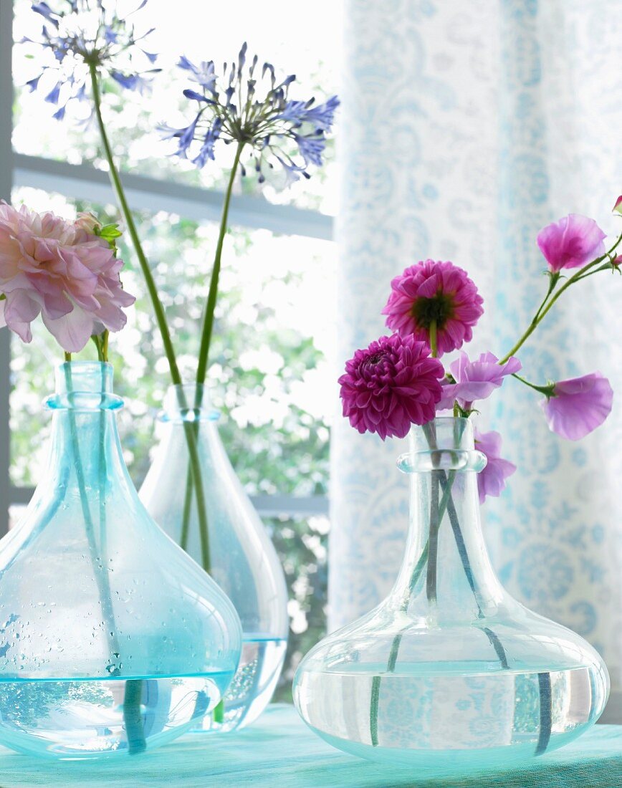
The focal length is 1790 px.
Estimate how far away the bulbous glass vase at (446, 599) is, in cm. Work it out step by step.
Edges: (450, 415), (450, 763)
Real size ≈ 21.5 cm
Size in pixels = 763 − 415 = 348 px
Distance = focal length × real size / size in pixels = 1790 × 21.5 / 348 = 110.6 cm
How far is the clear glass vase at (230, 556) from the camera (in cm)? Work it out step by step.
Edges: (175, 386), (256, 718)
Real size ≈ 25.8 cm
Size in pixels = √((256 − 175)² + (718 − 386)²) = 342 px
Distance = focal length × real size / size in pixels = 1790 × 25.8 / 342 = 135.0 cm
